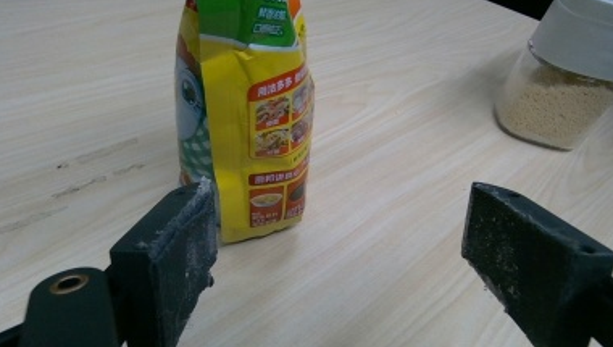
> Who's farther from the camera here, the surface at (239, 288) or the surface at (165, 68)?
surface at (165, 68)
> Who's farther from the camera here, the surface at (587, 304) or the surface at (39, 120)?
surface at (39, 120)
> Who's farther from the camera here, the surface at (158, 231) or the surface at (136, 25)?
surface at (136, 25)
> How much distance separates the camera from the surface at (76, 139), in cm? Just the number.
24.0
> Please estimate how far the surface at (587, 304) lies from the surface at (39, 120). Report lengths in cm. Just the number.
31.1
